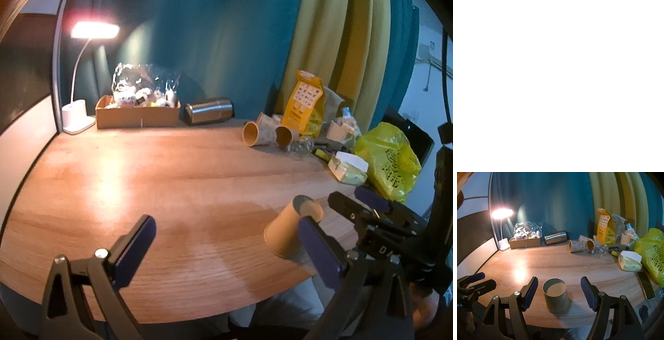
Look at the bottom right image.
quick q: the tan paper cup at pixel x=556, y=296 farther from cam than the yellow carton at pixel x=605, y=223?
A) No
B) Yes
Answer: A) No
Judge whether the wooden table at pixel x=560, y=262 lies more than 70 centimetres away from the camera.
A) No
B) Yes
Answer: A) No
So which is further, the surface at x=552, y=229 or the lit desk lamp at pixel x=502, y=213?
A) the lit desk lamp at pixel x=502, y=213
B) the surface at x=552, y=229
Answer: B) the surface at x=552, y=229
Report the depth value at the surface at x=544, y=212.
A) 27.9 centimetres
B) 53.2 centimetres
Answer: B) 53.2 centimetres
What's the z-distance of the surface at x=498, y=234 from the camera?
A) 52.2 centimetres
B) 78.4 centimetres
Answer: A) 52.2 centimetres
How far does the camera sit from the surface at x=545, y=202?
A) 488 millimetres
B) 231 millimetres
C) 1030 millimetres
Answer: A) 488 millimetres
